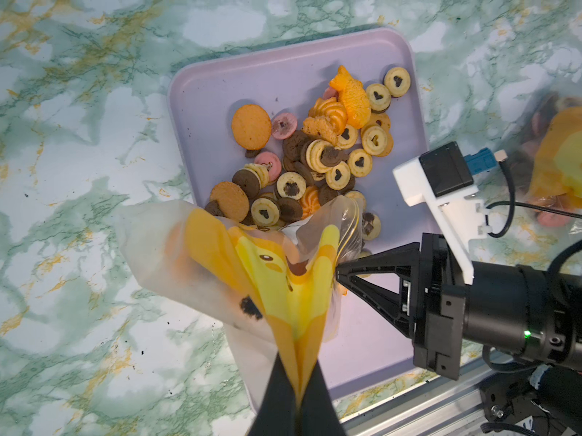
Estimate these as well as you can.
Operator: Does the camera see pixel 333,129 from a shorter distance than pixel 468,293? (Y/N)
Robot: N
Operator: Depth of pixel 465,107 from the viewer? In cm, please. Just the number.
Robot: 29.9
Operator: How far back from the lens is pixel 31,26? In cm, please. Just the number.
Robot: 22.2
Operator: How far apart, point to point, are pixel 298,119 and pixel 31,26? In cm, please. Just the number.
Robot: 26.7
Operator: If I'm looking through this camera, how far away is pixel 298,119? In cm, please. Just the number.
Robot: 26.7
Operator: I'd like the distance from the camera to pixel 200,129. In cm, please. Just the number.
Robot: 25.4
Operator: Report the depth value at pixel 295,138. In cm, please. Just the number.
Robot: 25.3
